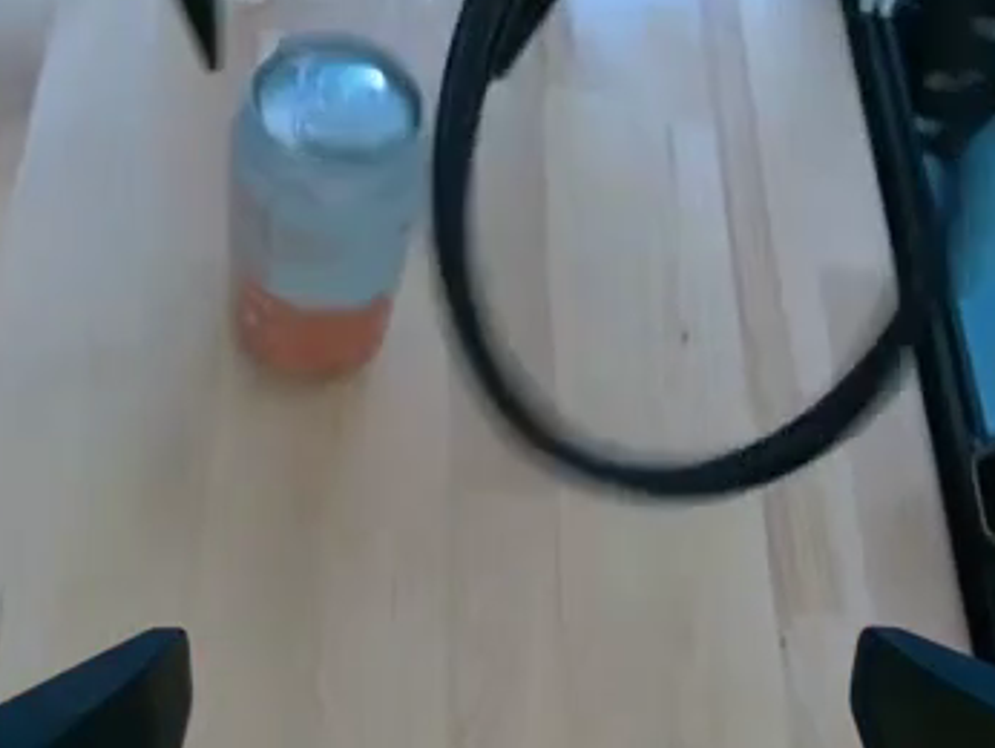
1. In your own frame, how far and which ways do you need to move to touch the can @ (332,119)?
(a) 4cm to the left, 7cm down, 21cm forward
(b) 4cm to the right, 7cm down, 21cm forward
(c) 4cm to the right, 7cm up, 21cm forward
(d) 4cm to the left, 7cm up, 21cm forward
(d)
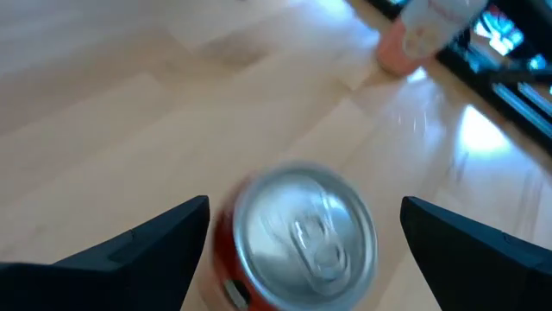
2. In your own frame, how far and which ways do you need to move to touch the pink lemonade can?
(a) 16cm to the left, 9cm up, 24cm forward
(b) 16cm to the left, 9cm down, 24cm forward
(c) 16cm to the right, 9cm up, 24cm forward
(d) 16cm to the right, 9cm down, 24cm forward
(c)
